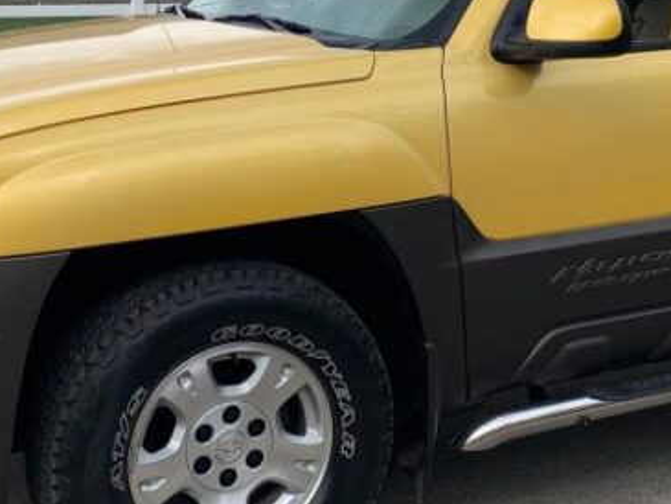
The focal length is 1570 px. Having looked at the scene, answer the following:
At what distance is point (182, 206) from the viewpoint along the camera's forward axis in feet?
12.1

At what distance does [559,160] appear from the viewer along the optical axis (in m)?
4.19

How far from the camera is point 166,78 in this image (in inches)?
153

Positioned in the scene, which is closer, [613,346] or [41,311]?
[41,311]

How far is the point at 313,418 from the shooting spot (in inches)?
157

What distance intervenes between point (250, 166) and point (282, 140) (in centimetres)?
11

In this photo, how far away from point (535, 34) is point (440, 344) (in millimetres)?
851

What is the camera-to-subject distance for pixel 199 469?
389 centimetres

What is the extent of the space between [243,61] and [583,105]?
93 centimetres

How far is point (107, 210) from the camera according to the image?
11.8ft

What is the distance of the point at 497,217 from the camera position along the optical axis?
4.15 m

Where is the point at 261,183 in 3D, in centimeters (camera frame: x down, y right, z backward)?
(-17, -17, -378)

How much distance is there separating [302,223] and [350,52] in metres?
0.47

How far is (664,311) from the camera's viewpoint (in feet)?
14.6

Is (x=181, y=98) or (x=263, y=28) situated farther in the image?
(x=263, y=28)

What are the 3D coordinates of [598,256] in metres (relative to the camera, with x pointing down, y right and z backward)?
(0.01, 0.72, -4.28)

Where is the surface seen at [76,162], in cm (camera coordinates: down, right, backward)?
(-20, -58, -362)

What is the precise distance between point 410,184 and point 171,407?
2.66 feet

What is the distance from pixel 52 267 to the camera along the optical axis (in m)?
3.58

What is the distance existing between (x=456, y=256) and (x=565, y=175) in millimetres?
388
